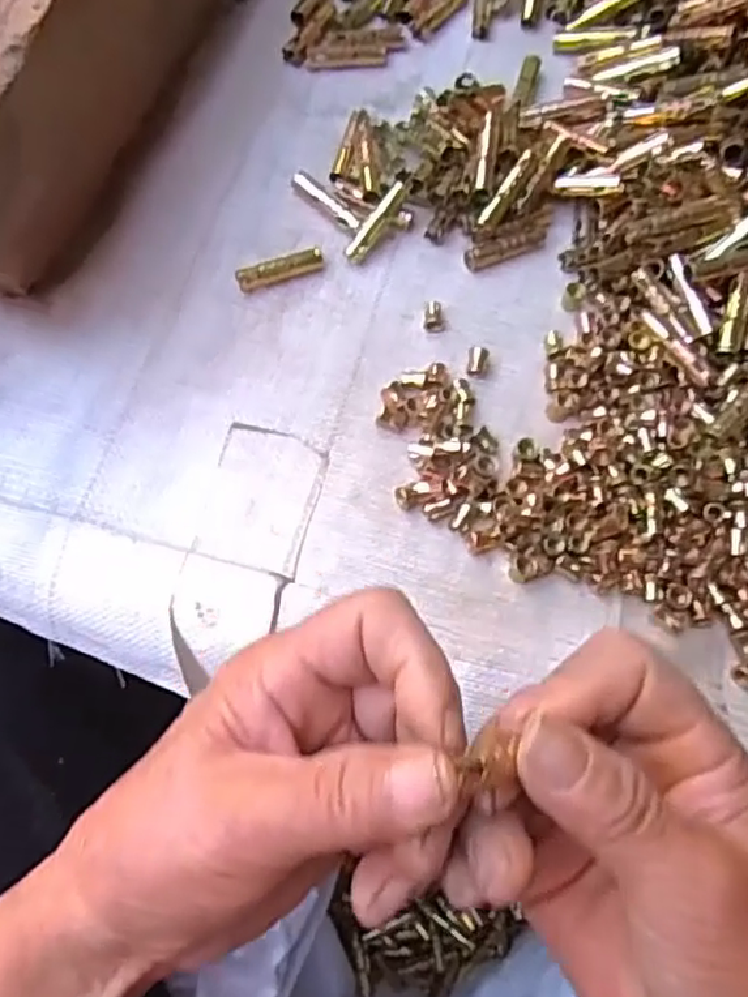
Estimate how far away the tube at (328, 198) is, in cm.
37.8
